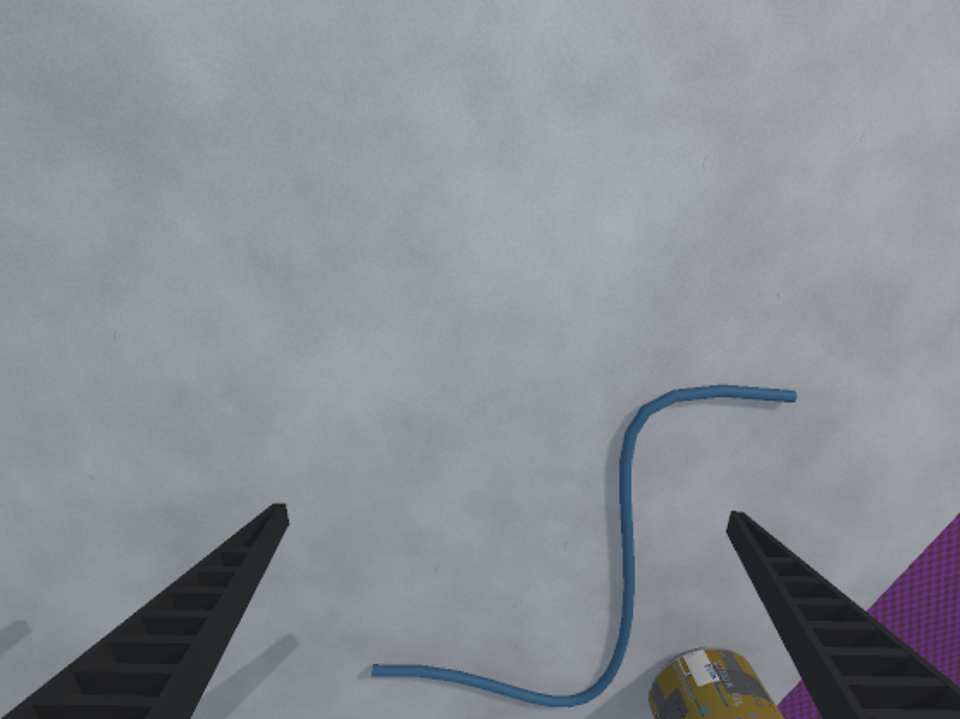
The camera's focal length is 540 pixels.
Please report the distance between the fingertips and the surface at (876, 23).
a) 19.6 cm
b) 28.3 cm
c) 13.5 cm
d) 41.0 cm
a
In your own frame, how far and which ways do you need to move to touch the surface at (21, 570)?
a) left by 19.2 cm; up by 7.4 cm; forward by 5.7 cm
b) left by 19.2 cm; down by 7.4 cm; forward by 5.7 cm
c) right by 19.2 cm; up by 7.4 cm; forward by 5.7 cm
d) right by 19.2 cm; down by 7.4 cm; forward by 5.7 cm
b
